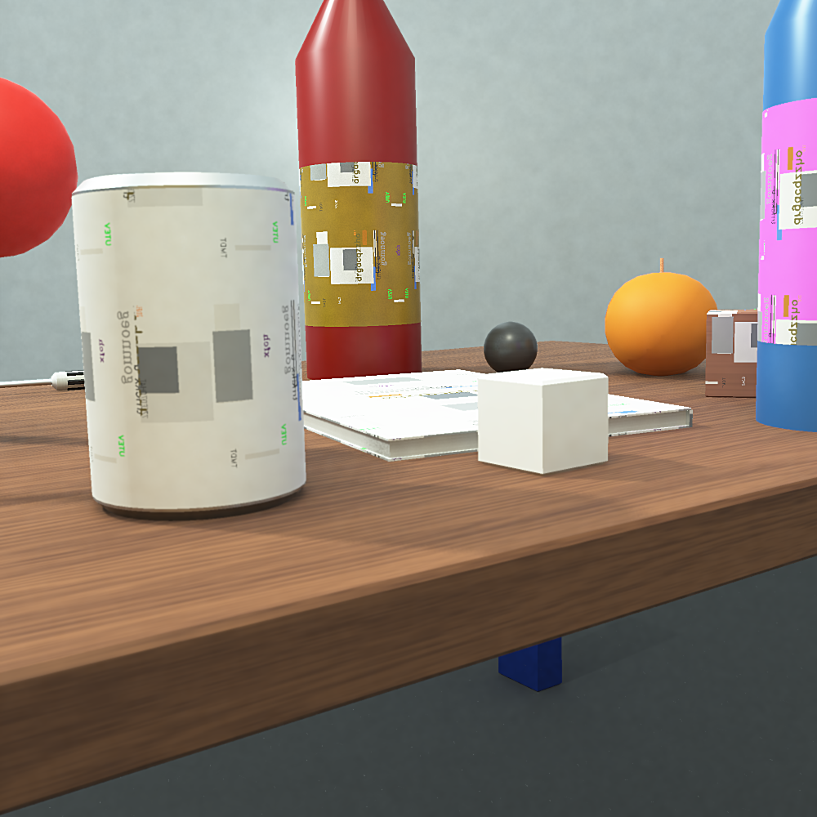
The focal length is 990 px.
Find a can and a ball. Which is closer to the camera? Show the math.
Can: at (190, 343), depth ≈ 30.9 cm
Ball: at (510, 347), depth ≈ 71.1 cm
Compare the depths: 30.9 < 71.1
Closer to the camera: can
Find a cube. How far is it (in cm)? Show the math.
Position in the image: (542, 420)
Edge pixels: (478, 422), (607, 422)
Apparent span = 607 - 478 = 129 px
Actual span ≈ 5.1 cm
Depth = focal length * actual span / apparent span = 990 * 5.1 / 129 = 39.1 cm
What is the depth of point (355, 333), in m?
0.71
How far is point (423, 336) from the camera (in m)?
3.88
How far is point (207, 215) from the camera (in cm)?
30.6
